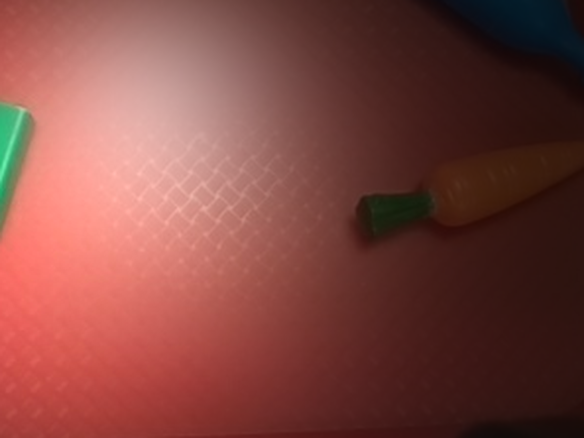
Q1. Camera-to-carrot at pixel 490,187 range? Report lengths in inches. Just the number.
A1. 12.0

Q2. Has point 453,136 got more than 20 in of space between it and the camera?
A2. nope

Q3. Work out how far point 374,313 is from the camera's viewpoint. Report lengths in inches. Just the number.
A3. 11.9

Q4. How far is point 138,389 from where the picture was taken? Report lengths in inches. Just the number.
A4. 11.0

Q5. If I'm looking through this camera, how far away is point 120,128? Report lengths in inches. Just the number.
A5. 11.9

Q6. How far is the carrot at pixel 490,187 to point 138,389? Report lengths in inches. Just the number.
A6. 7.2

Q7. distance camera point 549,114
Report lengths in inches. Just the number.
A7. 13.2

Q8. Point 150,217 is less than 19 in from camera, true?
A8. yep

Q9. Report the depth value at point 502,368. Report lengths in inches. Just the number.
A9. 12.1

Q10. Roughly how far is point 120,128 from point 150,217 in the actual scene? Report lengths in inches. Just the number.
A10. 1.7

